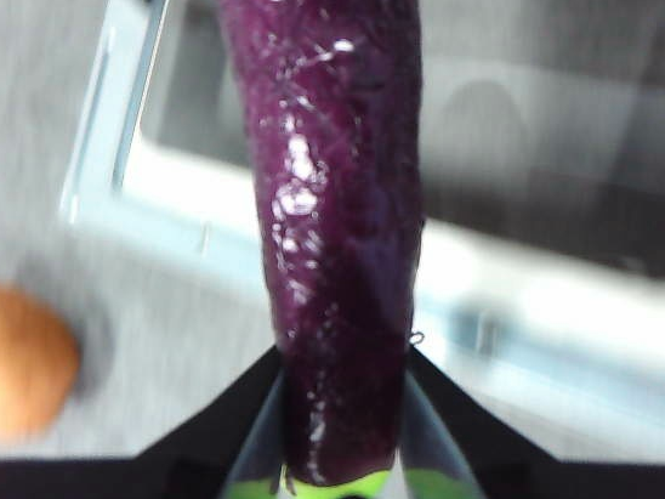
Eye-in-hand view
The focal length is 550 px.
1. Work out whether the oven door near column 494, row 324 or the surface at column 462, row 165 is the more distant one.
the surface at column 462, row 165
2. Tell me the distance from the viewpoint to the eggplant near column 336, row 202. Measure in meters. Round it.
about 0.09 m
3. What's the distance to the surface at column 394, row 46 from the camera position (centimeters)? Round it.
about 9 cm
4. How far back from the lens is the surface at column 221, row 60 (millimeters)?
about 275 mm
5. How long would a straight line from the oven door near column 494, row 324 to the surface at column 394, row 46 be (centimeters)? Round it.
about 12 cm
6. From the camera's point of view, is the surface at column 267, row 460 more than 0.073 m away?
yes
